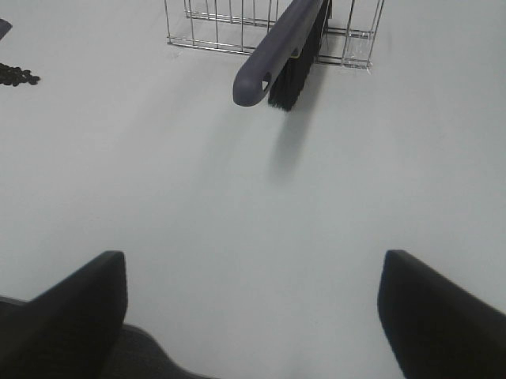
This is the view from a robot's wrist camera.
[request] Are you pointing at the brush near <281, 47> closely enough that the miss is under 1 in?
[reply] No.
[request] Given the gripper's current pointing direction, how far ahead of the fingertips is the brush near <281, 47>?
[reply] About 10.6 in.
